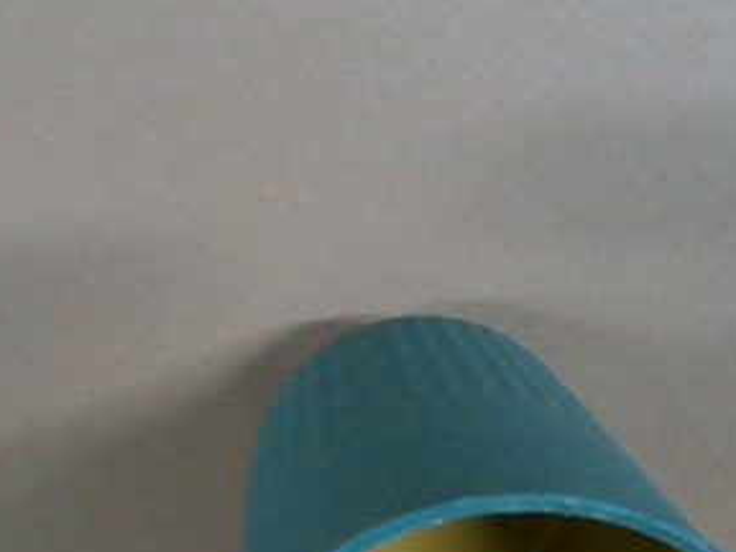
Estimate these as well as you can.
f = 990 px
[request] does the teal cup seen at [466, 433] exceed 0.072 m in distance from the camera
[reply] yep
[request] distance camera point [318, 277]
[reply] Measured from the camera, point [318, 277] is 0.242 m away.
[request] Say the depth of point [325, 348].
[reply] The scene depth at point [325, 348] is 0.224 m.
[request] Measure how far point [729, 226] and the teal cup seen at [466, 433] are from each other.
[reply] The Euclidean distance from point [729, 226] to the teal cup seen at [466, 433] measures 0.129 m.
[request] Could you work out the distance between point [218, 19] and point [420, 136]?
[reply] The 3D distance between point [218, 19] and point [420, 136] comes to 0.054 m.
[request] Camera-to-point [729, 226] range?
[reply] From where the picture was taken, point [729, 226] is about 0.246 m away.
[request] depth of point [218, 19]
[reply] From the viewpoint of this photo, point [218, 19] is 0.227 m away.
